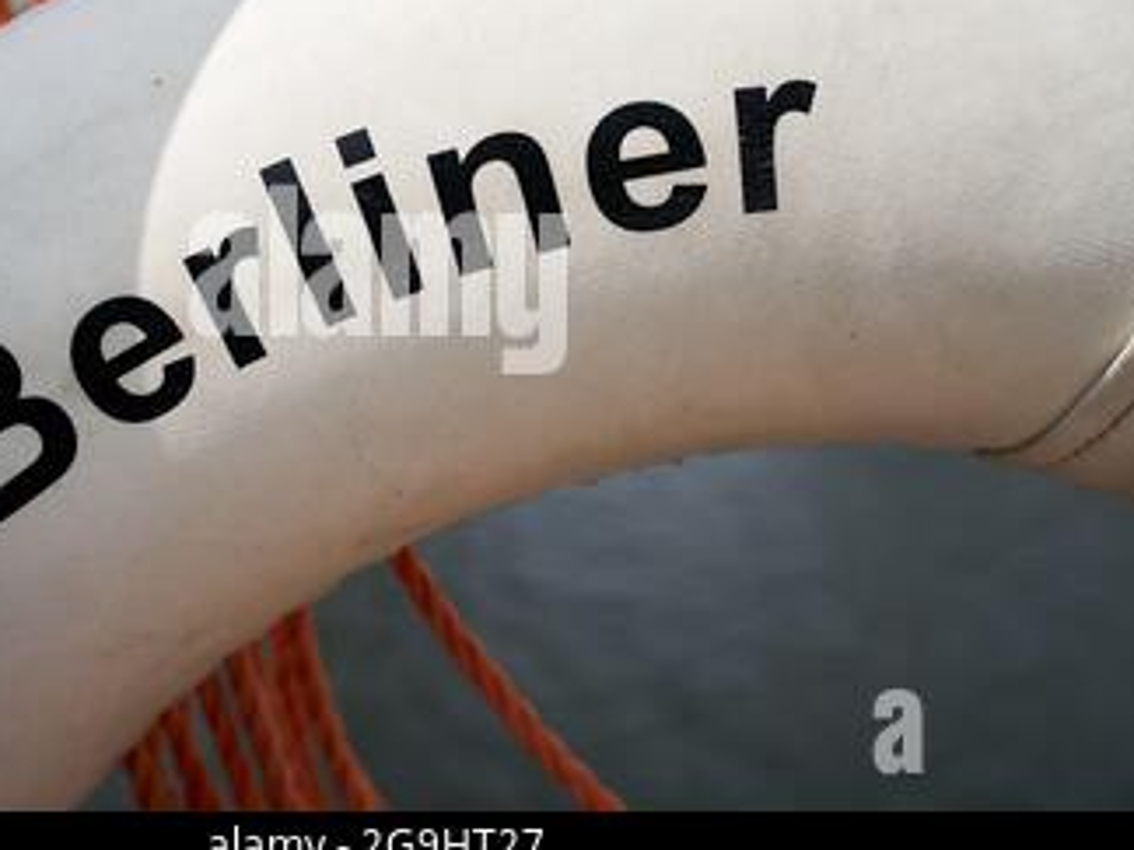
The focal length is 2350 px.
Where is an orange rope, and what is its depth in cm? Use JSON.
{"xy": [498, 687], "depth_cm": 65.8}
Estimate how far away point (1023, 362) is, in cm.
52.9
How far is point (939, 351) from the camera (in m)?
0.528
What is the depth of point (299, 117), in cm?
52.0
